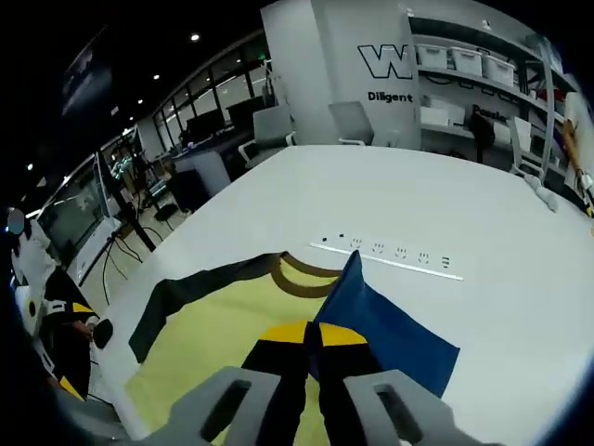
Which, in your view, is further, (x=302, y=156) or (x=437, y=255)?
(x=302, y=156)

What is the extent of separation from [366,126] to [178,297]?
1970mm

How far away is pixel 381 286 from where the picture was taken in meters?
0.28

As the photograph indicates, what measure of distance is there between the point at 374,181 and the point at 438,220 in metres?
0.22

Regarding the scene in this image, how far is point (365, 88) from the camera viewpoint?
1804 millimetres

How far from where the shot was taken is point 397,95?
5.531 feet

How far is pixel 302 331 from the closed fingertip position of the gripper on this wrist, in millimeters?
38

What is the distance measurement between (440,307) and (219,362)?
1.079ft

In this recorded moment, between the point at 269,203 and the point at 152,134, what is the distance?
21.503ft

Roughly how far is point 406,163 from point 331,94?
1.84m

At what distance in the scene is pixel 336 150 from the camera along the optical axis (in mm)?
785

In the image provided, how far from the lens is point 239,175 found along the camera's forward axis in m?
2.04

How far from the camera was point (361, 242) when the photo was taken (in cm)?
35.6

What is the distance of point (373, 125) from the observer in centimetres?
206.2

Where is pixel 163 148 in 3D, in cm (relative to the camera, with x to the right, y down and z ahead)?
(-452.7, -264.6, 449.6)

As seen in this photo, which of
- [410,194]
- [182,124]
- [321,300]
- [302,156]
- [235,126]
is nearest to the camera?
[321,300]

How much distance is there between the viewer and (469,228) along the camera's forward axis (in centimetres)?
31.8

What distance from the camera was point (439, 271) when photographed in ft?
0.88

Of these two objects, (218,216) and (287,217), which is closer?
(287,217)

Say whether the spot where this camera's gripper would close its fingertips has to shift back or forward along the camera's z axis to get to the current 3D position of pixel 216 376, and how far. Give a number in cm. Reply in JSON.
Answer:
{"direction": "back", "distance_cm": 7.8}

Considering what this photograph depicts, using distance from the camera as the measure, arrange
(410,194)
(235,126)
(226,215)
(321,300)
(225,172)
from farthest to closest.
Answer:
(235,126), (225,172), (226,215), (410,194), (321,300)

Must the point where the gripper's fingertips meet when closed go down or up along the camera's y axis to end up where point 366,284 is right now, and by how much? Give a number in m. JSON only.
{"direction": "down", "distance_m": 0.024}

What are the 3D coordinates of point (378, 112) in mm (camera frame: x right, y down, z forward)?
(850, -1443, 1938)

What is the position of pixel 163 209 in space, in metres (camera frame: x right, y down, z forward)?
(-2.482, -0.394, 2.694)

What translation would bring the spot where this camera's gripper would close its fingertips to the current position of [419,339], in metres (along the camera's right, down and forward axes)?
(0.132, 0.083, 0.067)

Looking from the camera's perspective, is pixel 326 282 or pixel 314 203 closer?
pixel 326 282

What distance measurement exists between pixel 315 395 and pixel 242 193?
0.59m
